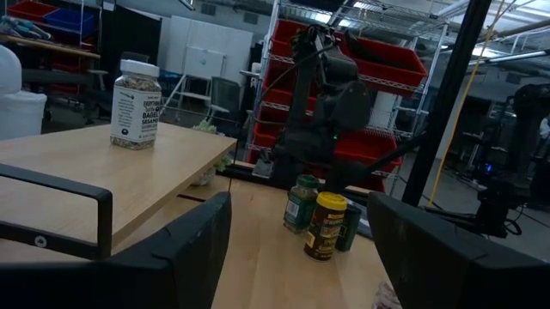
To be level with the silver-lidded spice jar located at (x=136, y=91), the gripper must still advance 0.230 m.
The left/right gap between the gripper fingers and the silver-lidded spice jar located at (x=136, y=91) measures 0.174 m left.
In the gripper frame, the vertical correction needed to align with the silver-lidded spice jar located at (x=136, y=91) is 0.018 m up.
